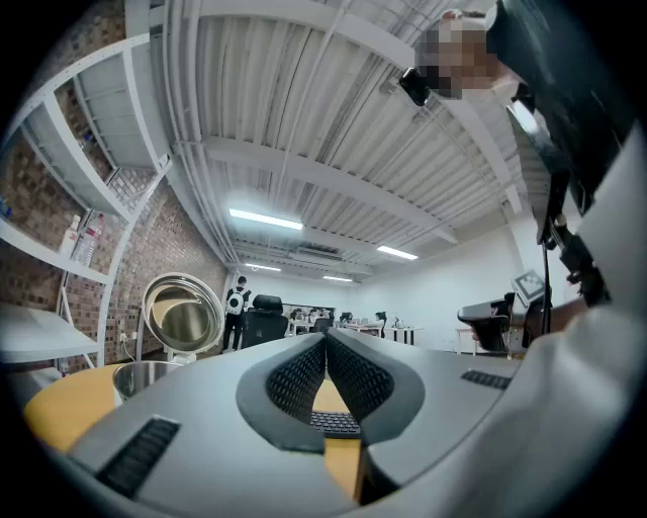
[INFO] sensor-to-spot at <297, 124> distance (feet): 5
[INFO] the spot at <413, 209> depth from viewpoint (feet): 8
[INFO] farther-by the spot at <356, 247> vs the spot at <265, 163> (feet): 7
